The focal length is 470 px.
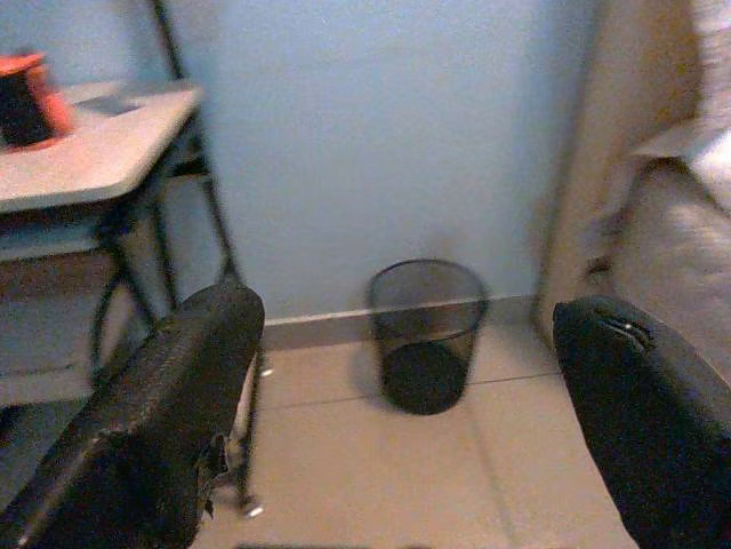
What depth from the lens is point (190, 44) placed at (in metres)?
0.759

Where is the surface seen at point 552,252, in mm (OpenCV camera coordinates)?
(406, -48, 1032)

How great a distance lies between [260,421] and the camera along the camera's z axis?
1.004 meters

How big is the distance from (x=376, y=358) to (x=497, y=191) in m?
0.477

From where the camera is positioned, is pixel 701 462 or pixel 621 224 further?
pixel 621 224

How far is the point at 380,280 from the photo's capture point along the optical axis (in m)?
1.039

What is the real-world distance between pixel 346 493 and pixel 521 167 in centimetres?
72.7

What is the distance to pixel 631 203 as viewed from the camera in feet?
2.576

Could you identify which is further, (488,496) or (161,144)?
(488,496)

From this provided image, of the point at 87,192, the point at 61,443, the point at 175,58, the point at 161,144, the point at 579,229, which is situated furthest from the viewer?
the point at 579,229

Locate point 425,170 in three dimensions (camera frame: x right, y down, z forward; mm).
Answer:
(111, -205, 930)

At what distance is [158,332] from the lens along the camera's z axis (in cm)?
7.5

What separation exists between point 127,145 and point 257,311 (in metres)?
0.517

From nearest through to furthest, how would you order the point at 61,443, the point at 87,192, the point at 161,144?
the point at 61,443 < the point at 87,192 < the point at 161,144

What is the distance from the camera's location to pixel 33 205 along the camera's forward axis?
0.422m

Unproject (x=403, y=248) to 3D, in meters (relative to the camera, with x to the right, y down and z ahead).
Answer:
(0.075, -0.055, 1.029)

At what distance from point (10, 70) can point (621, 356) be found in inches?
25.02

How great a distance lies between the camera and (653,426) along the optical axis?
6.8cm

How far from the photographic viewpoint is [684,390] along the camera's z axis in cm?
6.4

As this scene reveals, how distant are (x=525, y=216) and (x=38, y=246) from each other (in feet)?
2.865

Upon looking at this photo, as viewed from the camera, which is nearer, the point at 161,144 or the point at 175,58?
the point at 161,144

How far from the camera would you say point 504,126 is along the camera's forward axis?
900 millimetres

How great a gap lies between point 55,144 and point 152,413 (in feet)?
1.999
